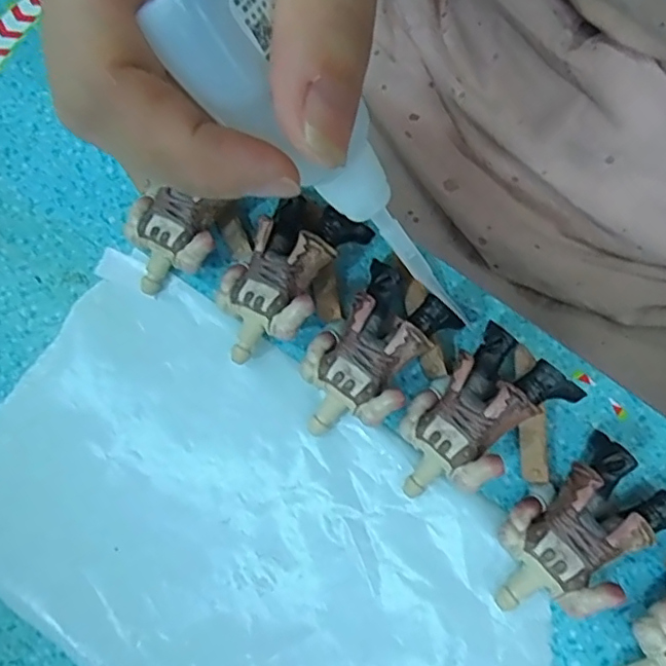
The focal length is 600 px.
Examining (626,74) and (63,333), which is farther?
(626,74)

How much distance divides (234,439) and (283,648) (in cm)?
6.8

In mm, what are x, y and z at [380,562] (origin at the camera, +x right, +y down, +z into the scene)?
(16, 76, 198)

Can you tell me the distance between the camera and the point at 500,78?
1.051 feet

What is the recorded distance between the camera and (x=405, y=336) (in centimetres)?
19.1

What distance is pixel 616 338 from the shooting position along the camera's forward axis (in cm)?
35.3

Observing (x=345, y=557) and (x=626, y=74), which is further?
(x=626, y=74)

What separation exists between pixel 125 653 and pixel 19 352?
10.9 centimetres

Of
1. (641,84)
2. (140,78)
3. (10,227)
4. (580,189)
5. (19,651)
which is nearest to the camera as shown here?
(140,78)

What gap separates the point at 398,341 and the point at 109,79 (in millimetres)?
115

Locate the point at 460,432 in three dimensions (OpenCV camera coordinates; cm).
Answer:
(4.0, 3.1, 18.7)

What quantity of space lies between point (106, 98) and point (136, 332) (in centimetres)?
12.1

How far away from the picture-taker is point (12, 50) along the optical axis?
0.780 feet

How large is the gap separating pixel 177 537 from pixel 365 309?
9.8 cm

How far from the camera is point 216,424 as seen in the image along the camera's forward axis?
208mm

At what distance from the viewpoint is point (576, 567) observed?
0.584 feet

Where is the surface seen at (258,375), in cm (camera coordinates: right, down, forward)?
(-2.6, 1.5, 21.1)

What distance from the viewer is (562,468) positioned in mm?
202

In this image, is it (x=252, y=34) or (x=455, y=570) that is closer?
(x=252, y=34)

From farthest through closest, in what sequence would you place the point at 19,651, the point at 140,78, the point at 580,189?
the point at 580,189 → the point at 19,651 → the point at 140,78

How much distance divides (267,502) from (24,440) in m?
0.087

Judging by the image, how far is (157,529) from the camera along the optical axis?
20.0cm

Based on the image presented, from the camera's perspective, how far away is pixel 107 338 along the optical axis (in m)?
0.215
